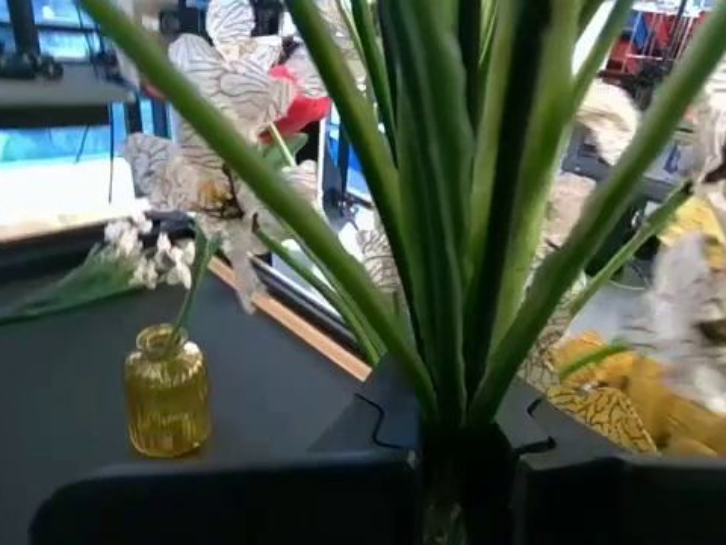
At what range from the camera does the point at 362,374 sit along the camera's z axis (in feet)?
1.68

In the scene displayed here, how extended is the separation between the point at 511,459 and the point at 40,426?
0.47 metres

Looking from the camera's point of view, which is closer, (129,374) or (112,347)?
(129,374)

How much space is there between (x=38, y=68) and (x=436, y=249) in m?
1.15

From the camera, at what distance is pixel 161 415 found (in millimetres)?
383

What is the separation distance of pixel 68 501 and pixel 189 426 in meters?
0.39

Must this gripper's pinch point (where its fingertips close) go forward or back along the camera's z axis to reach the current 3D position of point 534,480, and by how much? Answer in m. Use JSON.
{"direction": "back", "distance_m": 0.056}

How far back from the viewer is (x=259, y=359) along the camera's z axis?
52.3cm

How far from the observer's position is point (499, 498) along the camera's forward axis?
0.213 feet

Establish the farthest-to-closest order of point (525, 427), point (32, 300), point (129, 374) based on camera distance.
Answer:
point (32, 300) → point (129, 374) → point (525, 427)

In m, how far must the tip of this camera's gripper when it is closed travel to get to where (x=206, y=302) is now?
0.54

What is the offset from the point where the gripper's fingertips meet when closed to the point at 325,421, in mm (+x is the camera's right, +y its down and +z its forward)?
(-52, 118, 347)

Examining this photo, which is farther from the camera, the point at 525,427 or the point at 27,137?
the point at 27,137

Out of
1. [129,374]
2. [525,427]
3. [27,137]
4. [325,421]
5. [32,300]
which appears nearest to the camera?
[525,427]

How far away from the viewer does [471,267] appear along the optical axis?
0.253 ft

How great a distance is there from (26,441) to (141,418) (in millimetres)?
103

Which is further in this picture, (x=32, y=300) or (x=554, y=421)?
(x=32, y=300)

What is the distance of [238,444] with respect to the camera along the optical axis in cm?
42.4

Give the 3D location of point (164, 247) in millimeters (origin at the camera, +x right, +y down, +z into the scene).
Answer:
(-252, -32, 648)

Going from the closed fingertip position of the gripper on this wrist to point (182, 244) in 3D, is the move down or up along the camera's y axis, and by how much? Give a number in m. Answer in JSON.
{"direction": "up", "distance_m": 0.057}

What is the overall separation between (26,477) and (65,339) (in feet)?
0.57

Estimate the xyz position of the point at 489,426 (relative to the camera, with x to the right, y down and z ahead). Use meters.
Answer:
(0.018, 0.022, 0.069)

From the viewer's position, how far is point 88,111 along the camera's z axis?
3.034 feet

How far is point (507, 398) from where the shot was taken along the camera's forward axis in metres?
0.07

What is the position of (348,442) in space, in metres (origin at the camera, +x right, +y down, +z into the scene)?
(-0.002, 0.021, 0.062)

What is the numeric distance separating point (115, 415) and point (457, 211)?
449 mm

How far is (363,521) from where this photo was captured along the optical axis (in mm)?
37
